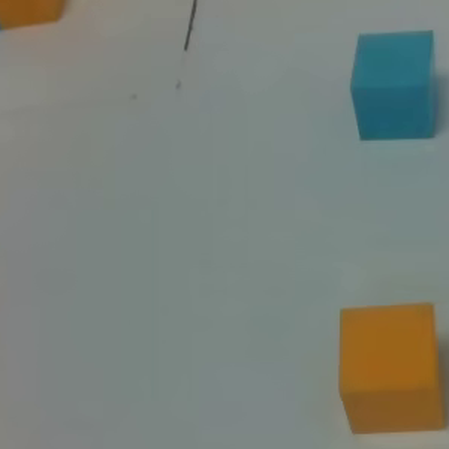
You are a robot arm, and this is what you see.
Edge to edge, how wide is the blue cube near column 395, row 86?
0.043m
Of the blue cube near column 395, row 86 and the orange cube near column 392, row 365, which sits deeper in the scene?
The blue cube
